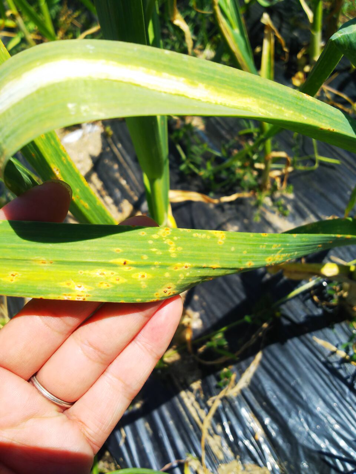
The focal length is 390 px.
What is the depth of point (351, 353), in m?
0.201
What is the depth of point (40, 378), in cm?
14.8
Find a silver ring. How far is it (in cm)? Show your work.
Pixel: (50, 394)
Edge pixels: (30, 379), (68, 407)
Apparent span = sqrt((68 - 30)^2 + (407 - 379)^2) = 47 px
Actual span ≈ 1.8 cm
Depth = focal length * actual span / apparent span = 390 * 1.8 / 47 = 14.9 cm
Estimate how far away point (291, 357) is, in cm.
20.3
